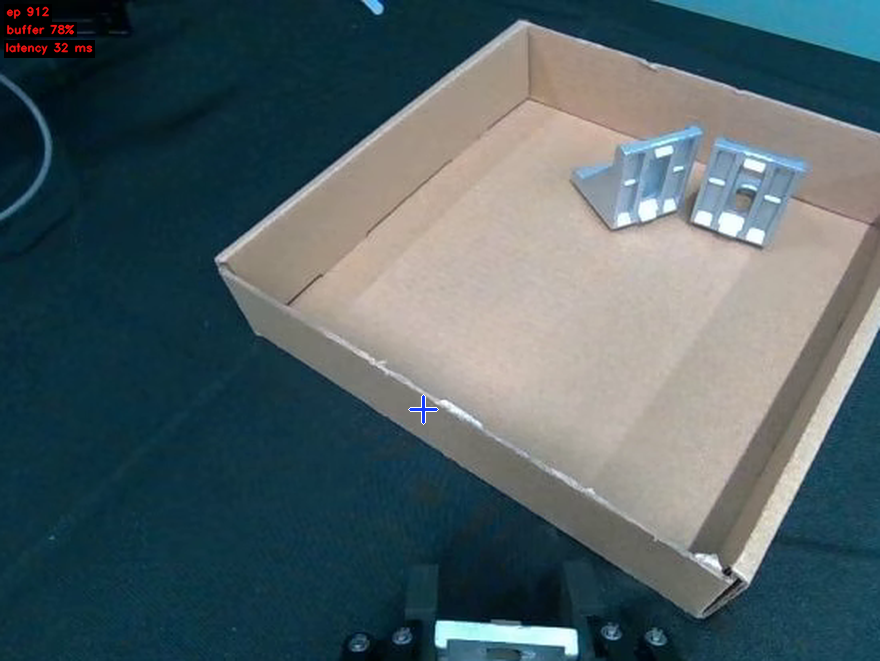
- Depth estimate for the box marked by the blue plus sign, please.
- around 204 millimetres
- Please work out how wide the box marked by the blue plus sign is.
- around 200 millimetres
